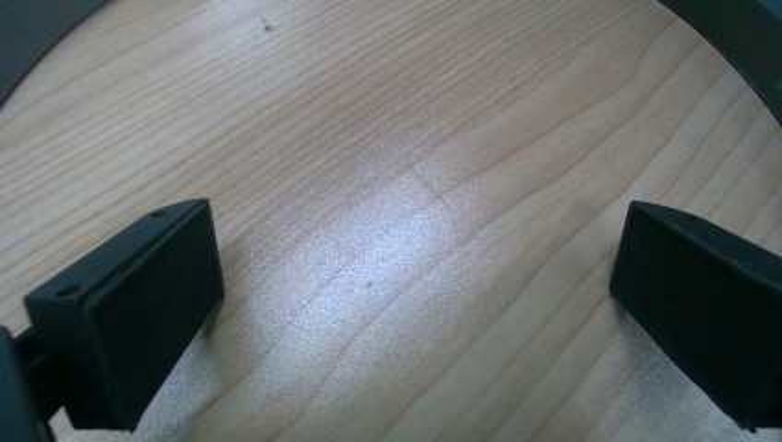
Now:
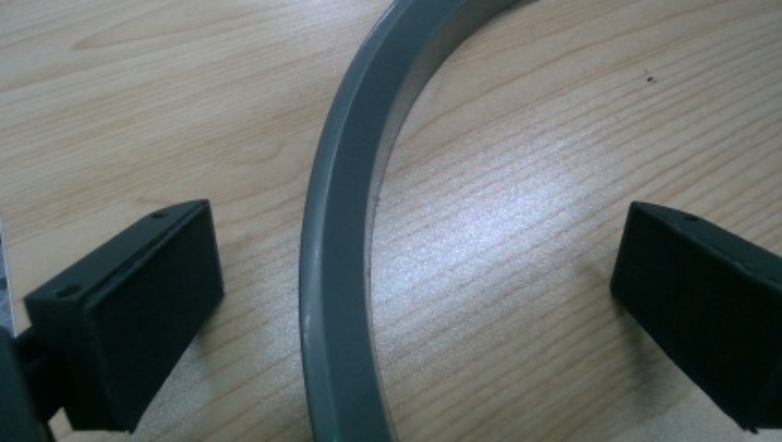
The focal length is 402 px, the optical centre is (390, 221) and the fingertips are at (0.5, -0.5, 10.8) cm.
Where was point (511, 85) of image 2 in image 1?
[126, 55]
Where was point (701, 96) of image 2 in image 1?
[313, 36]
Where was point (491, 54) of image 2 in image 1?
[112, 28]
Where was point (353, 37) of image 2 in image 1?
out of view
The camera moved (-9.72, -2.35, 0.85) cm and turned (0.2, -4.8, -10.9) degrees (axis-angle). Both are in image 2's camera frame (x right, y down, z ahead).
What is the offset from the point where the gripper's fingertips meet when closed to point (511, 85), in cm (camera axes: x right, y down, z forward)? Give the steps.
Match in image 1: (126, 55)
Lens distortion: small
Without the rotation = (126, 55) rotated by (-0.2, 4.8, 10.9) degrees = (205, 23)
Parallax in x = 205 − 511 = -306 px
Pixels from centre = 205 − 390 = -185 px
Depth = (focal length × move right − pixels from centre × move ahead) ÷ parallax = (402 × (-9.72) − (-185) × 0.85) ÷ (-306) = (-3907.44 − (-157.25)) ÷ (-306) = -3750.19 ÷ (-306) = 12.3 cm
Right of the camera = (x − centre x) × depth ÷ focal length = (511 − 390) × 12.3 ÷ 402 = 3.7 cm
Down from the camera = (y − centre y) × depth ÷ focal length = (85 − 221) × 12.3 ÷ 402 = -4.2 cm
Offset = (right, down, depth) − fingertips = (3.7, -4.2, 12.3) − (0.5, -0.5, 10.8) = (3.2, -3.7, 1.5) cm
Between the fingers? no
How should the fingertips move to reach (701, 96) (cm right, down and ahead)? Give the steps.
Match in image 1: (313, 36)
Lens distortion: small
Without the rotation = (313, 36) rotated by (-0.2, 4.8, 10.9) degrees = (383, 31)
Parallax in x = 383 − 701 = -318 px
Pixels from centre = 383 − 390 = -7 px
Depth = (focal length × move right − pixels from centre × move ahead) ÷ parallax = (402 × (-9.72) − (-7) × 0.85) ÷ (-318) = (-3907.44 − (-5.95)) ÷ (-318) = -3901.49 ÷ (-318) = 12.3 cm
Right of the camera = (x − centre x) × depth ÷ focal length = (701 − 390) × 12.3 ÷ 402 = 9.5 cm
Down from the camera = (y − centre y) × depth ÷ focal length = (96 − 221) × 12.3 ÷ 402 = -3.8 cm
Offset = (right, down, depth) − fingertips = (9.5, -3.8, 12.3) − (0.5, -0.5, 10.8) = (9.0, -3.3, 1.5) cm
Between the fingers? no
